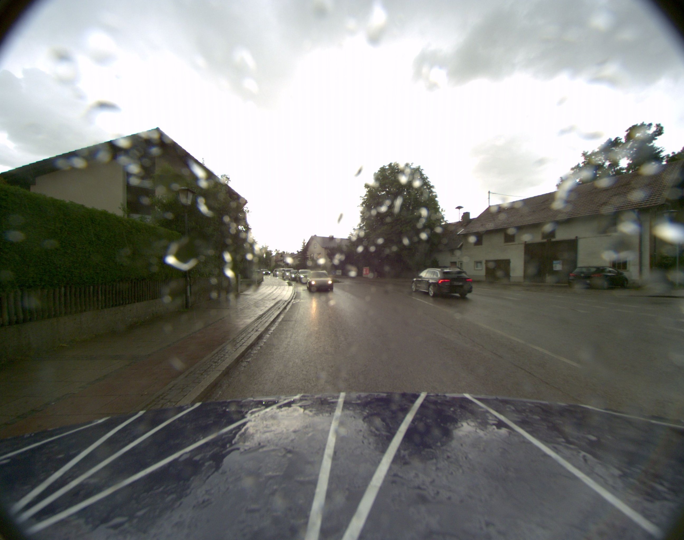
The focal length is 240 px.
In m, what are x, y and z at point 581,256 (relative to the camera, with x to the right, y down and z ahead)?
(18.48, -1.25, 18.62)

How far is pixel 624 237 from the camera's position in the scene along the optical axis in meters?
16.7

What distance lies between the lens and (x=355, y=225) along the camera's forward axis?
114 feet

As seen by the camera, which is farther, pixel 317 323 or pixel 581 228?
pixel 581 228

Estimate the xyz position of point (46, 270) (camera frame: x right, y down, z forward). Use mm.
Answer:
(-5102, -43, 4128)

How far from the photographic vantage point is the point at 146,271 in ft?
21.0

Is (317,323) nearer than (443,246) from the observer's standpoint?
Yes

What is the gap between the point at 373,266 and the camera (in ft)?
119

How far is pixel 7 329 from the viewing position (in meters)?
3.67

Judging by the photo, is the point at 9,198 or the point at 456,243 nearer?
the point at 9,198

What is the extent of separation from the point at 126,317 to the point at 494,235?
28235 millimetres

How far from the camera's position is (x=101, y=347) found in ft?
15.8

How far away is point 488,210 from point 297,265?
4828cm

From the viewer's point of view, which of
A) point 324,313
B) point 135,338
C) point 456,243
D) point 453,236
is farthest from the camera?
point 453,236

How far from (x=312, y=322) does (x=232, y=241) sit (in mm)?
7518

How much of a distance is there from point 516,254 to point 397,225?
38.3ft

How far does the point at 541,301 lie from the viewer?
10856mm

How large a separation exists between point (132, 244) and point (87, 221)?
1.08 metres

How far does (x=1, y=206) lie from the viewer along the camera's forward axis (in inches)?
142

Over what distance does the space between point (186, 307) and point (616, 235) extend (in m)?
26.5

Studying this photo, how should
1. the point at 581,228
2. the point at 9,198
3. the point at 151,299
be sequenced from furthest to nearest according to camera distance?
the point at 581,228, the point at 151,299, the point at 9,198

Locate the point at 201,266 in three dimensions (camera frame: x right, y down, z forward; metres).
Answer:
(-5.66, -0.24, 9.60)

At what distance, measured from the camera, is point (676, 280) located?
13381 millimetres
